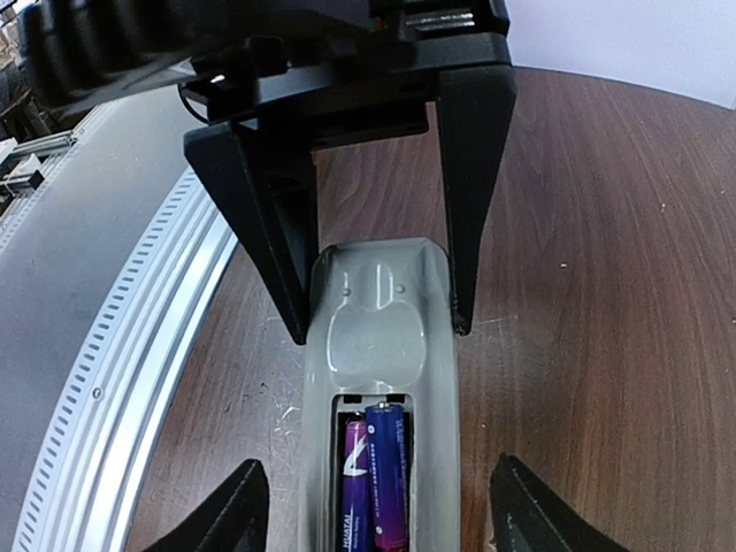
Give the sideways, vertical and forward/back distances from the fingertips to the battery at pixel (384, 419). Use millimeters. Digits only. Count right and up and forward as positive.
[+1, +9, +16]

